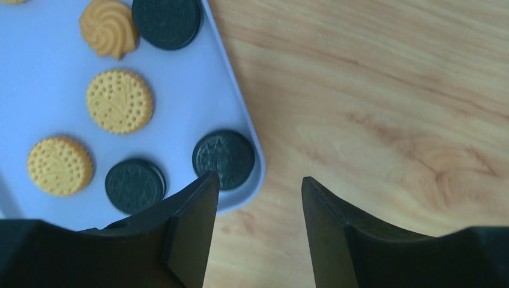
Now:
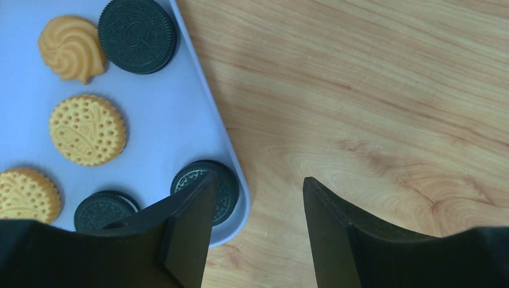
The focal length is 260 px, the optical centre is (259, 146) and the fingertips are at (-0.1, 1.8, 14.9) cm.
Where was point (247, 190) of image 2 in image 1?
[262, 157]
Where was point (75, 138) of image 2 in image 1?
[108, 108]
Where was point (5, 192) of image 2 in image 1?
[45, 158]
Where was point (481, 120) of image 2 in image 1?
[482, 93]
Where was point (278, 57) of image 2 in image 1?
[291, 35]
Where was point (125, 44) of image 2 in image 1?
[155, 22]
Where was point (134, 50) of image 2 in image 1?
[163, 27]
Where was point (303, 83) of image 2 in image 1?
[314, 59]
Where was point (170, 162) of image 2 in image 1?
[192, 132]
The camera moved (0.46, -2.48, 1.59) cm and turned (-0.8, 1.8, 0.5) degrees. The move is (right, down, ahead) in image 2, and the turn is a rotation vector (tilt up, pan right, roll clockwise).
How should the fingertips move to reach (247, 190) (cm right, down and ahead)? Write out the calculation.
In image 1: (262, 157)
Lens distortion: small
Without the rotation = (262, 157) rotated by (0.8, -1.8, -0.5) degrees = (254, 153)
Shift in y = 153 - 190 = -37 px
Pixels from centre = 153 - 146 = 7 px
Depth = (focal length * move down - pixels from centre * move ahead) / shift = (260 * (-2.48) - 7 * 1.59) / (-37) = (-644.8 - 11.13) / (-37) = -655.93 / (-37) = 17.7 cm
Right of the camera = (x - centre x) * depth / focal length = (247 - 259) * 17.7 / 260 = -0.8 cm
Down from the camera = (y - centre y) * depth / focal length = (190 - 146) * 17.7 / 260 = 3.0 cm
From the fingertips = (right, down, depth) - fingertips = (-0.8, 3.0, 17.7) - (-0.1, 1.8, 14.9) = (-0.7, 1.2, 2.8) cm
Between the fingers? no
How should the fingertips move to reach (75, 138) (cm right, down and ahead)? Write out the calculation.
In image 1: (108, 108)
Lens distortion: small
Without the rotation = (108, 108) rotated by (0.8, -1.8, -0.5) degrees = (96, 105)
Shift in y = 105 - 138 = -33 px
Pixels from centre = 105 - 146 = -41 px
Depth = (focal length * move down - pixels from centre * move ahead) / shift = (260 * (-2.48) - (-41) * 1.59) / (-33) = (-644.8 - (-65.19)) / (-33) = -579.61 / (-33) = 17.6 cm
Right of the camera ≈ -12.6 cm
Down from the camera ≈ -0.6 cm
From the fingertips = (right, down, depth) - fingertips = (-12.6, -0.6, 17.6) - (-0.1, 1.8, 14.9) = (-12.5, -2.4, 2.7) cm
Between the fingers? no
